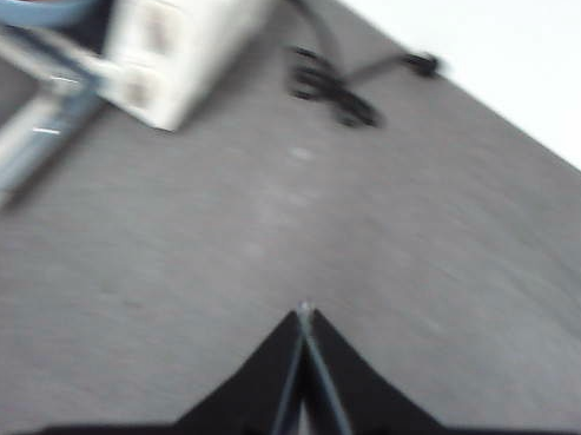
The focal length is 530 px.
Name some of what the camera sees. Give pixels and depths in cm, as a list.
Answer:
- bowl (61, 5): 40.7 cm
- open oven (175, 30): 40.8 cm

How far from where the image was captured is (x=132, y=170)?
518 millimetres

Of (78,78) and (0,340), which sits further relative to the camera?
(78,78)

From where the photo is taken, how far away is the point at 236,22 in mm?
480

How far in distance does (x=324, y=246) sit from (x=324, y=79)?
8.51 inches

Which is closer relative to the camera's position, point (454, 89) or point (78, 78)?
point (78, 78)

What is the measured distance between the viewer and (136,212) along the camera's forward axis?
1.647 feet

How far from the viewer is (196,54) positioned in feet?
1.39

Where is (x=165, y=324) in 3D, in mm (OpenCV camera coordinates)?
(-109, 94, 469)

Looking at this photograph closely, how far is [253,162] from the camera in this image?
58.1cm

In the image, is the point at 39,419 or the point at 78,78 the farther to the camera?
the point at 78,78

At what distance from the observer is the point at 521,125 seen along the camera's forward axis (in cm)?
80.4

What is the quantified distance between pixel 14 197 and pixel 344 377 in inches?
17.64

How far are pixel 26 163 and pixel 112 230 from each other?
3.70 inches

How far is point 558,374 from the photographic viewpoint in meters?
0.63

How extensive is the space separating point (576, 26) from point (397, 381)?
49.1cm

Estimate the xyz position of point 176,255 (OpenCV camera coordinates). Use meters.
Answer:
(-0.107, 0.035, 0.500)

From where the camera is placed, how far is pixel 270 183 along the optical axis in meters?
0.58
